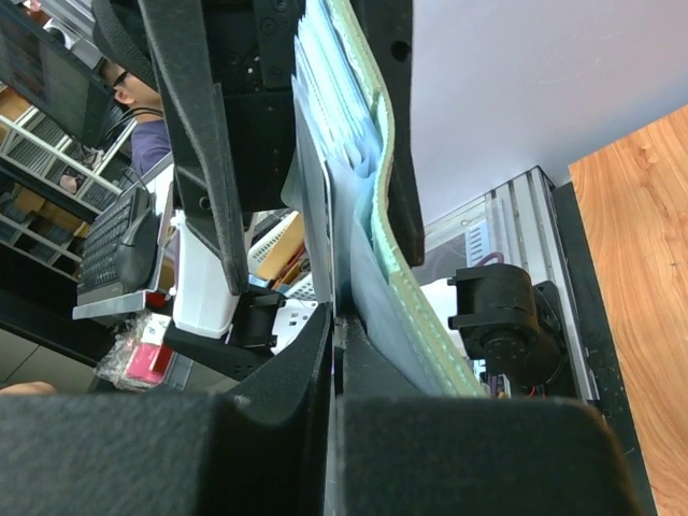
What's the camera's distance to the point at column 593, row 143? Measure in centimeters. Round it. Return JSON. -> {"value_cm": 62}
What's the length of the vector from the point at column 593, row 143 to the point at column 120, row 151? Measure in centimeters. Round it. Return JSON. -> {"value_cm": 421}
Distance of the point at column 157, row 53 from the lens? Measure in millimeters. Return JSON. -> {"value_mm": 153}
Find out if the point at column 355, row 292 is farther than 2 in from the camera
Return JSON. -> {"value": true}
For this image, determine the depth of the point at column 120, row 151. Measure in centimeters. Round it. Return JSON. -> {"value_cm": 407}
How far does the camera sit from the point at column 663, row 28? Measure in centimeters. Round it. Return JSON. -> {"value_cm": 50}
